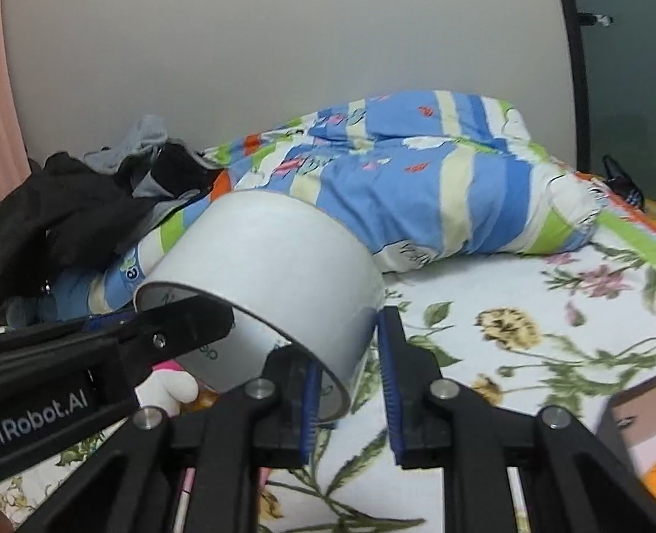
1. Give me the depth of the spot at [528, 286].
47.1cm
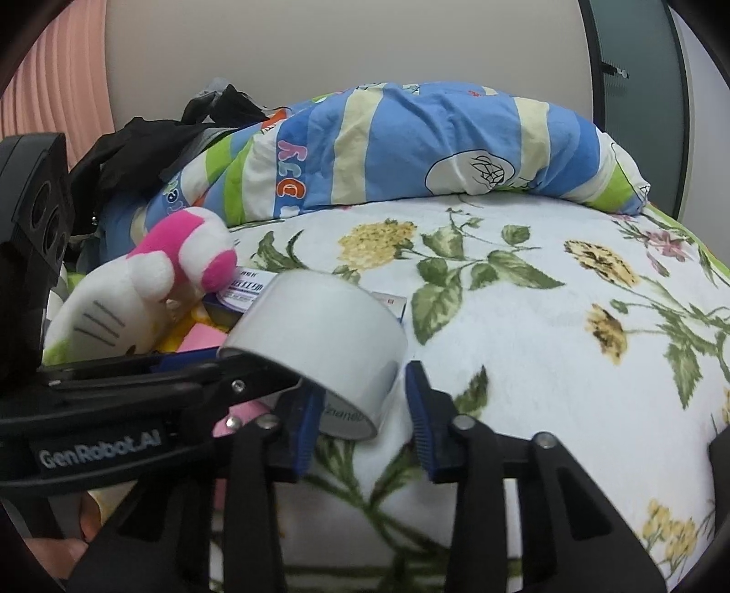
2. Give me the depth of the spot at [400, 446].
12.4cm
